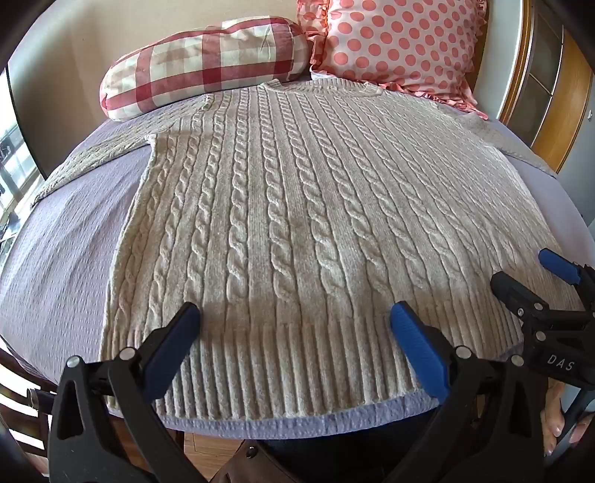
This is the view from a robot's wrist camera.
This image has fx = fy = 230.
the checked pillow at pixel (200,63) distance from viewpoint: 280 millimeters
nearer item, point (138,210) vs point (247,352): point (247,352)
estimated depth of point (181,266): 125 millimeters
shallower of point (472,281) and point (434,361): point (434,361)
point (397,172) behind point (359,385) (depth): 95 millimeters
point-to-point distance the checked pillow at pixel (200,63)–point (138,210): 318 millimeters
